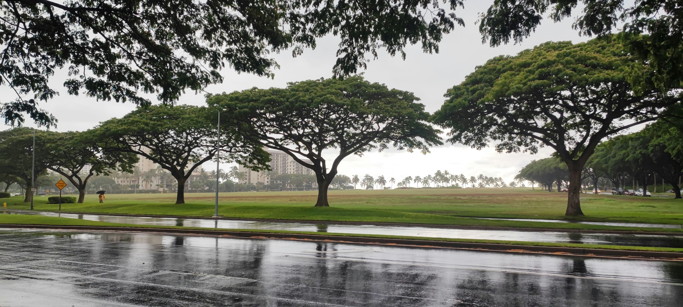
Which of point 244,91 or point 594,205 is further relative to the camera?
point 594,205

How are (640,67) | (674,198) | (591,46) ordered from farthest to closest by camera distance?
(674,198) > (591,46) > (640,67)

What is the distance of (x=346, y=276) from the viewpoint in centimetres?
797

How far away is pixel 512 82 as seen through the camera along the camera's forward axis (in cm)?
2339

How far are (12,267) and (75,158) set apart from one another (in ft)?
170

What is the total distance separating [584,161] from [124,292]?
2752 centimetres

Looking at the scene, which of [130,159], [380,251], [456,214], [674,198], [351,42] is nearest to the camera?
[351,42]

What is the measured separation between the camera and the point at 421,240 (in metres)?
13.0

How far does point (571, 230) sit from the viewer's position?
1881cm

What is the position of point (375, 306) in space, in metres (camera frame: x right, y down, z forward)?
(0.52, 2.29, 6.00)

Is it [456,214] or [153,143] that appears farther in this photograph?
[153,143]

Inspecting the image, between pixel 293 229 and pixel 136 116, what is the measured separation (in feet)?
93.9

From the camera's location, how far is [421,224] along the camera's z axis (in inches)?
811

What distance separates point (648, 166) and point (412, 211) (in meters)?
47.9

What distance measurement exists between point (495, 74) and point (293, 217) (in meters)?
16.0

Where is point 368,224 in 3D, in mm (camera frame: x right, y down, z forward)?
(1502, 3903, 21891)

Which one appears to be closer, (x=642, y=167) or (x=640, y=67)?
(x=640, y=67)

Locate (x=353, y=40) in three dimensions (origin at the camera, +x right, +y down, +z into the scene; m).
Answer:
(0.26, -2.55, 9.00)

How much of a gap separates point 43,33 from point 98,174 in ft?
167

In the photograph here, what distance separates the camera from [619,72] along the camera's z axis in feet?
67.3

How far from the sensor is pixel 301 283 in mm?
7344

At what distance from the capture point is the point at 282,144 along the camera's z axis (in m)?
36.5

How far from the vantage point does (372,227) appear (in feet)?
64.9
